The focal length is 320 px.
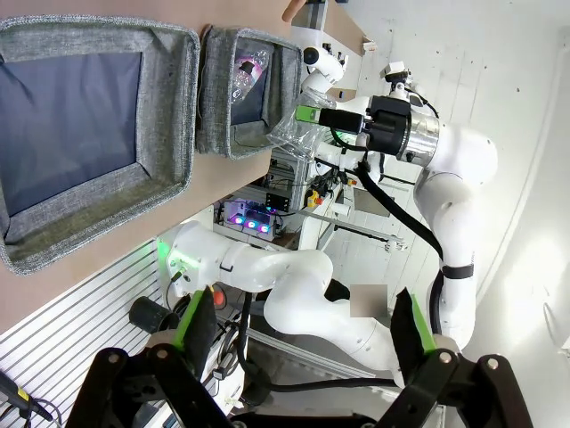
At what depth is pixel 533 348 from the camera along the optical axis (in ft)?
6.28

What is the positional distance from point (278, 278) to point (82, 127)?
20.94 inches

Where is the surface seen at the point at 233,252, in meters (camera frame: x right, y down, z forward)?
(-0.135, 0.083, 0.778)

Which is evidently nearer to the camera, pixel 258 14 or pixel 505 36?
pixel 258 14

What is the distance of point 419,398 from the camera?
78 millimetres

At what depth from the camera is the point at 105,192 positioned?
0.38 meters

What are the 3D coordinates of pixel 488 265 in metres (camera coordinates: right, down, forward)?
(2.240, 0.521, 3.142)

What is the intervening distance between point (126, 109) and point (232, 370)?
957 mm

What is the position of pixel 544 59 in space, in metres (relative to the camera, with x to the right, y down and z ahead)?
(2.459, -1.534, 2.123)

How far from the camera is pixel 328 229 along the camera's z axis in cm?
249.1

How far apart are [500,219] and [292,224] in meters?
2.34

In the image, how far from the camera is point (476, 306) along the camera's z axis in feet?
10.93

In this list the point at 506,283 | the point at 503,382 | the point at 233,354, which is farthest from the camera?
the point at 506,283

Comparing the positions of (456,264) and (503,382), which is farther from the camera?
(456,264)

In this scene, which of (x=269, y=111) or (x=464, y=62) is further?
(x=464, y=62)

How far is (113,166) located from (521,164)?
3.44 metres

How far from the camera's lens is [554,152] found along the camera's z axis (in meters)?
2.25

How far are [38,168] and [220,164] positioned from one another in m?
0.40

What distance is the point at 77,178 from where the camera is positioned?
0.33 m

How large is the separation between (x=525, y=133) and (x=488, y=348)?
7.184ft

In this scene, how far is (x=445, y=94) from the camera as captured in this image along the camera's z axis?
8.827 ft

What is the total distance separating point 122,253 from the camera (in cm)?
44.7

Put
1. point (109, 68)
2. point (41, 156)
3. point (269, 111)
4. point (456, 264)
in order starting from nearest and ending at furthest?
point (41, 156) < point (109, 68) < point (456, 264) < point (269, 111)
